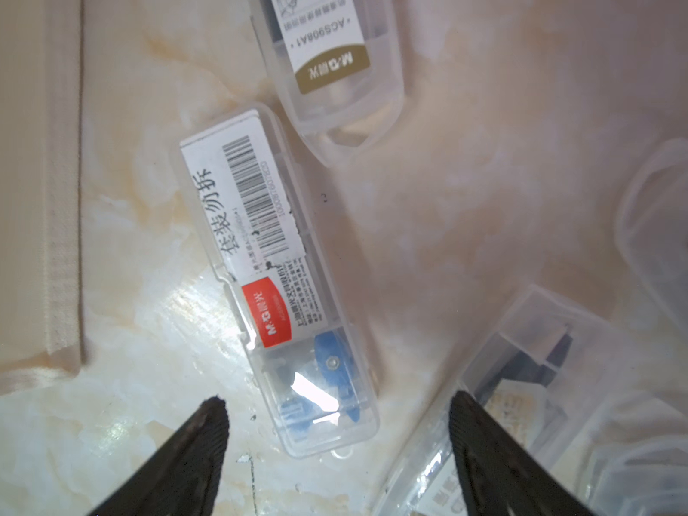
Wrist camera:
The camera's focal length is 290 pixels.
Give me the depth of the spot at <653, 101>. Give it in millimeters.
roughly 108 millimeters
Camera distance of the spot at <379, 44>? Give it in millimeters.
roughly 102 millimeters
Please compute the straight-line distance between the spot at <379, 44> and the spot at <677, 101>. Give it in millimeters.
roughly 112 millimeters
